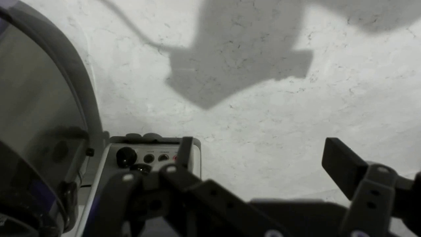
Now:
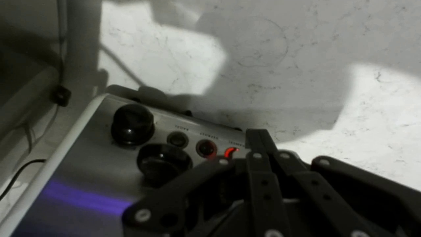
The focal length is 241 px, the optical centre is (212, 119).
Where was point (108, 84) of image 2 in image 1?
[109, 137]
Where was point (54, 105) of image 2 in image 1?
[87, 157]
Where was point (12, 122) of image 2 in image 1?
[74, 170]
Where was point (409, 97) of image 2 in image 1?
[251, 110]
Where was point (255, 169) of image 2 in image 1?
on the gripper
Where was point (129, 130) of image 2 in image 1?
[124, 160]
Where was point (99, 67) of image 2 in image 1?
[103, 130]
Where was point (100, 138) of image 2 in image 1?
[112, 166]
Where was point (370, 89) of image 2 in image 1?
[232, 111]
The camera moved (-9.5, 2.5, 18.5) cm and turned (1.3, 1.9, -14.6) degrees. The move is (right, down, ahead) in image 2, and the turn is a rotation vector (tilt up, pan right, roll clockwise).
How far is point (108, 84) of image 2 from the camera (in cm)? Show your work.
Same point in image 1: (109, 137)
Lens distortion: small
Corrected for the turn = (109, 137) rotated by (-1.3, -1.9, 14.6) degrees = (97, 115)
Disparity in y = 115 - 84 = 31 px
Pixels from centre = 115 - 119 = -4 px
Depth = (focal length * move down - pixels from centre * move ahead) / disparity = (241 * 2.5 - (-4) * 18.5) / 31 = (602.5 - (-74)) / 31 = 676.5 / 31 = 21.8 cm
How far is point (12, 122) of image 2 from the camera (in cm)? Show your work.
Same point in image 1: (74, 170)
Lens distortion: small
Corrected for the turn = (74, 170) rotated by (-1.3, -1.9, 14.6) degrees = (53, 138)
Disparity in x = 53 - 12 = 41 px
Pixels from centre = 53 - 212 = -159 px
Depth = (focal length * move right - pixels from centre * move ahead) / disparity = (241 * (-9.5) - (-159) * 18.5) / 41 = (-2289.5 - (-2941.5)) / 41 = 652 / 41 = 15.9 cm
